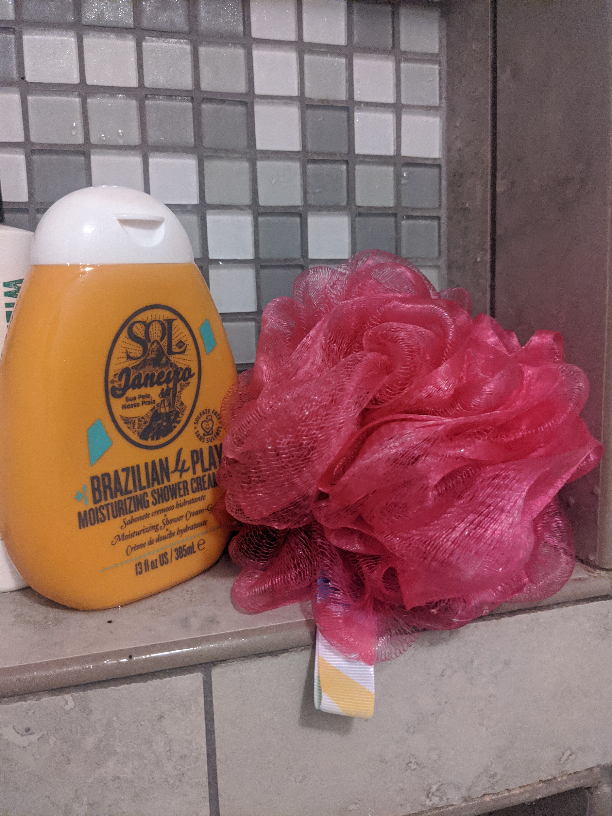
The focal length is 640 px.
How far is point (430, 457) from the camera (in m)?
0.17
